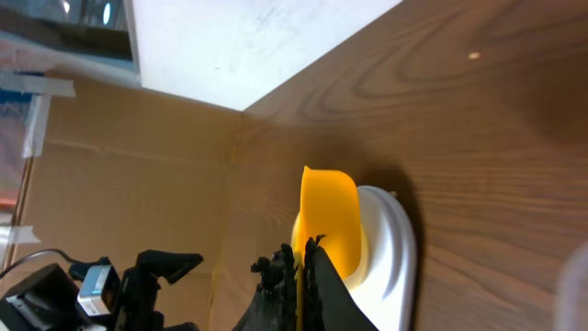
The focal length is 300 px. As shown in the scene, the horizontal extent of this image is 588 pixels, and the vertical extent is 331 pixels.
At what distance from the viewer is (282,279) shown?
0.251 ft

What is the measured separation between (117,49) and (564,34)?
105.4cm

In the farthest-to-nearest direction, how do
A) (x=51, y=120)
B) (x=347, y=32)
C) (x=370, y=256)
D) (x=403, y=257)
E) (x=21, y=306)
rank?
(x=51, y=120) > (x=347, y=32) > (x=21, y=306) > (x=370, y=256) > (x=403, y=257)

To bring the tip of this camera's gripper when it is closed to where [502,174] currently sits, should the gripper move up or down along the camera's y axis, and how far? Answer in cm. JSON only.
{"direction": "up", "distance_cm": 2.6}

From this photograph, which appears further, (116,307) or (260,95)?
(260,95)

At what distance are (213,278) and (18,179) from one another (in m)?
0.674

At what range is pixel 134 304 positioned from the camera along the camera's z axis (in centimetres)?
38.0

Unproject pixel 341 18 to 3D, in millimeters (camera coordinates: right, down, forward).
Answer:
(80, -231, 473)

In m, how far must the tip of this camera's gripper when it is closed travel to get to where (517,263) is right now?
0.232

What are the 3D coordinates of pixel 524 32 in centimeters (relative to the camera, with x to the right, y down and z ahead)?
(20.5, -11.5, 25.9)

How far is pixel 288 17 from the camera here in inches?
19.21

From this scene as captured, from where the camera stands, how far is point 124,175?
3.207 feet

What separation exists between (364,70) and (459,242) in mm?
291

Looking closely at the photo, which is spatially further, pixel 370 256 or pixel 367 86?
pixel 367 86

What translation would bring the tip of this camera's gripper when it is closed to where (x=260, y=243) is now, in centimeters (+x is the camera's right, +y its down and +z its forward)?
(-7.6, 16.1, 64.4)

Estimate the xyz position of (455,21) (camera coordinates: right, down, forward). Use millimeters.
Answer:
(181, -157, 326)

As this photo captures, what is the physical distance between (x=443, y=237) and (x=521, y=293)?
77 millimetres

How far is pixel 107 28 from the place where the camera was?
82.2 cm

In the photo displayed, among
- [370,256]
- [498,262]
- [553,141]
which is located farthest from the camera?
[370,256]

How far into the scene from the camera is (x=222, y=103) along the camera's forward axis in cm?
107.8

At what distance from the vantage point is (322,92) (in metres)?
0.582

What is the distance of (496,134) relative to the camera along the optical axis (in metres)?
0.266

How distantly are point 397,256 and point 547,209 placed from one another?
0.132m

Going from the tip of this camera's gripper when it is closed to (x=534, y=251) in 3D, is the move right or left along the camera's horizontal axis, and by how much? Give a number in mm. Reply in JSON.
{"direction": "right", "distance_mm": 186}

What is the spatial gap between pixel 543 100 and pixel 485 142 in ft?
0.174

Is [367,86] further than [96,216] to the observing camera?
No

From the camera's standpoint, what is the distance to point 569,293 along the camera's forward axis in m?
0.205
